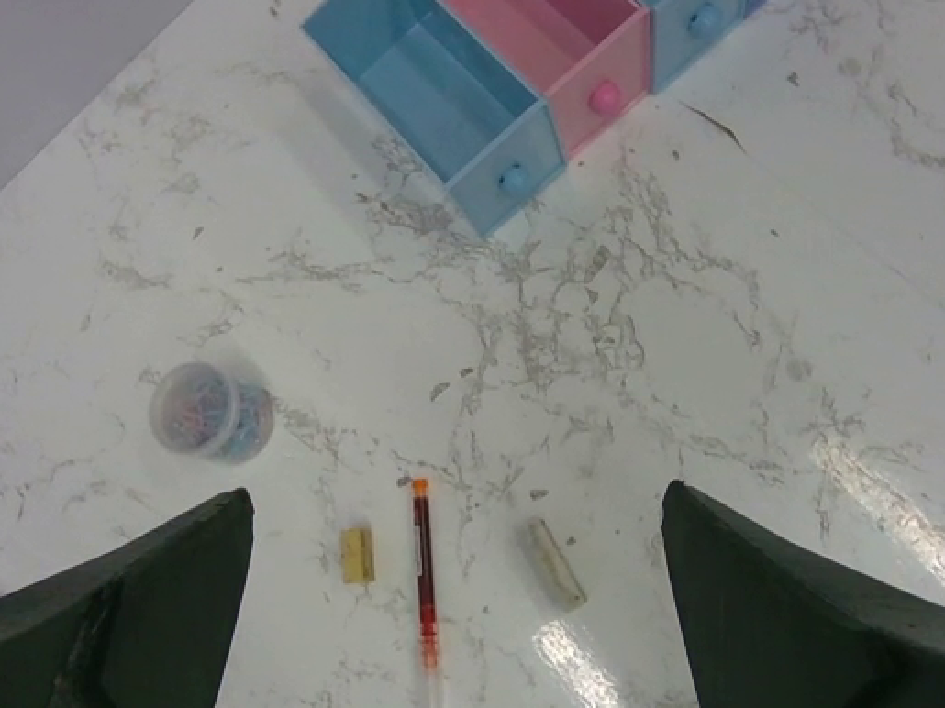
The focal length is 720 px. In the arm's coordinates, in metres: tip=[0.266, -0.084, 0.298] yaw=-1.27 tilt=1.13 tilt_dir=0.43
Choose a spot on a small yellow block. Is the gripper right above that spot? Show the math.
Small yellow block: pixel (355, 554)
Where the gripper would land: (593, 556)
Offset right in the image ≈ -0.140 m
Offset up in the image ≈ 0.002 m
Image right, in the arm's axes = (cos(yaw), sin(yaw)) = (cos(-1.27), sin(-1.27)) = (0.296, -0.955)
Image up, in the arm's axes = (-sin(yaw), cos(yaw)) = (0.955, 0.296)
Move = offset right × image right + offset up × image up = -0.140 × (0.296, -0.955) + 0.002 × (0.955, 0.296) = (-0.040, 0.134) m
New position = tip + move = (0.266, -0.084) + (-0.040, 0.134) = (0.226, 0.050) m
Length of the move = √((-0.040)² + 0.134²) = 0.140 m
Lined up (within 0.02 m)? 0.140 ≥ 0.02, so no
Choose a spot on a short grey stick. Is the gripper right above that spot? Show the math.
Short grey stick: pixel (556, 565)
Where the gripper would land: (593, 556)
Offset right in the image ≈ -0.019 m
Offset up in the image ≈ -0.006 m
Image right, in the arm's axes = (cos(yaw), sin(yaw)) = (cos(-1.27), sin(-1.27)) = (0.296, -0.955)
Image up, in the arm's axes = (-sin(yaw), cos(yaw)) = (0.955, 0.296)
Move = offset right × image right + offset up × image up = -0.019 × (0.296, -0.955) + (-0.006) × (0.955, 0.296) = (-0.011, 0.016) m
New position = tip + move = (0.266, -0.084) + (-0.011, 0.016) = (0.255, -0.068) m
Length of the move = √((-0.011)² + 0.016²) = 0.019 m
Lined up (within 0.02 m)? 0.019 < 0.02, so yes
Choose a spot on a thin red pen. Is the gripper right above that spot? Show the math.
Thin red pen: pixel (424, 586)
Where the gripper would land: (593, 556)
Offset right in the image ≈ -0.099 m
Offset up in the image ≈ -0.016 m
Image right, in the arm's axes = (cos(yaw), sin(yaw)) = (cos(-1.27), sin(-1.27)) = (0.296, -0.955)
Image up, in the arm's axes = (-sin(yaw), cos(yaw)) = (0.955, 0.296)
Move = offset right × image right + offset up × image up = -0.099 × (0.296, -0.955) + (-0.016) × (0.955, 0.296) = (-0.045, 0.090) m
New position = tip + move = (0.266, -0.084) + (-0.045, 0.090) = (0.221, 0.006) m
Length of the move = √((-0.045)² + 0.090²) = 0.101 m
Lined up (within 0.02 m)? 0.101 ≥ 0.02, so no
